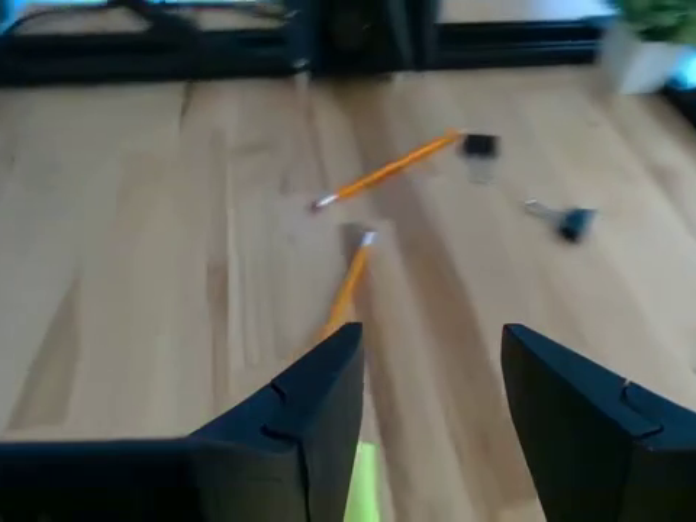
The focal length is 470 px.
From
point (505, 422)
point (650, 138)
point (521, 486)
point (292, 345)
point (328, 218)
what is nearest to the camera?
point (521, 486)

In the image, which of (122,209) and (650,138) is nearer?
(122,209)

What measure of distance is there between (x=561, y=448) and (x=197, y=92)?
514mm

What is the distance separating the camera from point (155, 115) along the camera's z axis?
481 millimetres

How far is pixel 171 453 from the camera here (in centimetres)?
3.7

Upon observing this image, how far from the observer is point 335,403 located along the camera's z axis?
0.249 feet

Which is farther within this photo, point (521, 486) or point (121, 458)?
point (521, 486)

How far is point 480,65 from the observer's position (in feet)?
1.802

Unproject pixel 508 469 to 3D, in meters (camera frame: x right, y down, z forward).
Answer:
(0.097, 0.126, 0.276)

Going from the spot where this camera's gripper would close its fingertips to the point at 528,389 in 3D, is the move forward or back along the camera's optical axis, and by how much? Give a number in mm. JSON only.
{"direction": "back", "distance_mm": 22}

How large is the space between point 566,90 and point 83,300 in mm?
525

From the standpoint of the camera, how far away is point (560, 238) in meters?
0.389

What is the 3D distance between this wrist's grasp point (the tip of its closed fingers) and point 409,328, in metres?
0.231

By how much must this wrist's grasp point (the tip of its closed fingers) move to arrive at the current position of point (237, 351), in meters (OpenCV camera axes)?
(-0.095, 0.042, 0.217)

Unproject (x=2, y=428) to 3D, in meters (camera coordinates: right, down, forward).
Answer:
(-0.200, 0.098, 0.294)

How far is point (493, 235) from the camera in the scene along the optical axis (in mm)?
389

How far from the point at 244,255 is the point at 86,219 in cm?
13.3

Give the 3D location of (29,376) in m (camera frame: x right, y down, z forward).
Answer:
(-0.198, 0.072, 0.314)

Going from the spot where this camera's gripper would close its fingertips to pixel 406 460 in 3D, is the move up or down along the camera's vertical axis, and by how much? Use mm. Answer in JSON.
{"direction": "down", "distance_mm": 101}

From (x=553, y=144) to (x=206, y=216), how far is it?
343 millimetres

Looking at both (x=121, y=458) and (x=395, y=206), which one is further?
(x=395, y=206)

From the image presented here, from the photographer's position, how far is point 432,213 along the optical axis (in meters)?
0.404

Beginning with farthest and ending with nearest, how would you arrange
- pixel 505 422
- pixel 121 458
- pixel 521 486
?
1. pixel 505 422
2. pixel 521 486
3. pixel 121 458

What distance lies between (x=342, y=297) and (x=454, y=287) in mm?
86

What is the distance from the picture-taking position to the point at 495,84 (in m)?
0.528

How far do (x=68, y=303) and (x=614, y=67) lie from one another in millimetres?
592

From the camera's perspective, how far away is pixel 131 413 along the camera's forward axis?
0.980 feet
